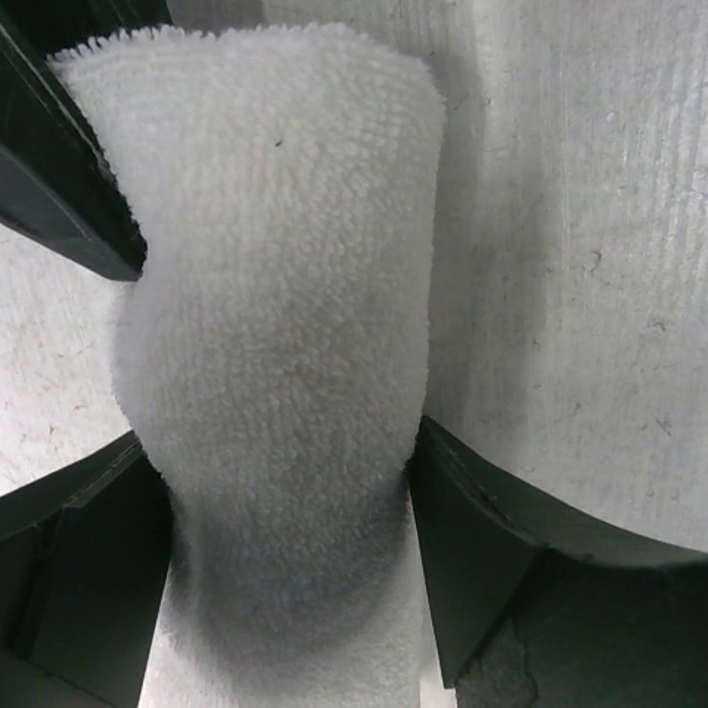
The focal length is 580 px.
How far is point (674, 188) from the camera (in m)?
0.111
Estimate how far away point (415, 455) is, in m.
0.131
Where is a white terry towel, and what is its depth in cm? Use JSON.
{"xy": [272, 154], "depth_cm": 8.8}
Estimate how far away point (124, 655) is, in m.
0.104
